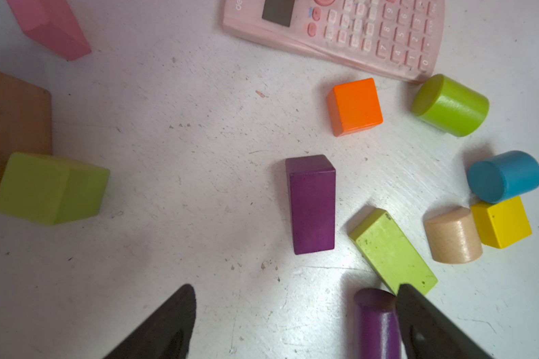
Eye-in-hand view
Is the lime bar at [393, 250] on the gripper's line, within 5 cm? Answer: No
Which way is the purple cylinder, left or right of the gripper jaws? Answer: Right
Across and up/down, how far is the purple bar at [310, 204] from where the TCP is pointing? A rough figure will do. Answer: Right 1 cm and up 0 cm
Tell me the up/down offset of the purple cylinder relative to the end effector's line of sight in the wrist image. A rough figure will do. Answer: Down 6 cm
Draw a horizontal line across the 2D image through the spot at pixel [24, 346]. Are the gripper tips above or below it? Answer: Above
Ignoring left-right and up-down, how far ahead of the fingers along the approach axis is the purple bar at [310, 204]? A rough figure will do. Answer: 6 cm
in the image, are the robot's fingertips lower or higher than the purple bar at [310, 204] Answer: Lower
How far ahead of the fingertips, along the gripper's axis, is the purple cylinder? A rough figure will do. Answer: 2 cm
